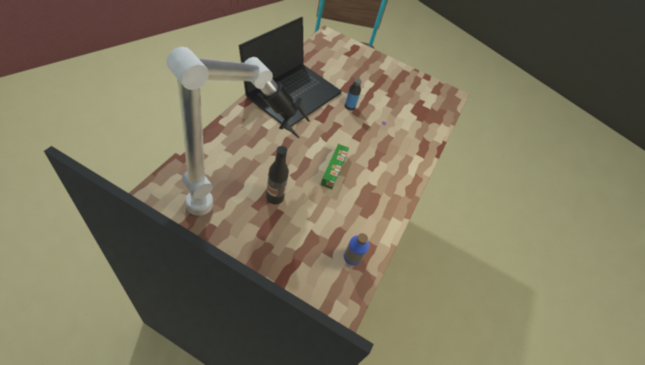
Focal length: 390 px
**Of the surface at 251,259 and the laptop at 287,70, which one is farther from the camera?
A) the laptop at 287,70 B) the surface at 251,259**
A

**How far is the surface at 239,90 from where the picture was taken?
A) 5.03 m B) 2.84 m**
B

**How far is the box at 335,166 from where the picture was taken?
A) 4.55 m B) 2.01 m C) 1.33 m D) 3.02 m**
C

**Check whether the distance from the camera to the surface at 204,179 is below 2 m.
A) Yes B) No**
A

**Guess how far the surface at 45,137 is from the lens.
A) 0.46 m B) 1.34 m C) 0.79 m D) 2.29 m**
D

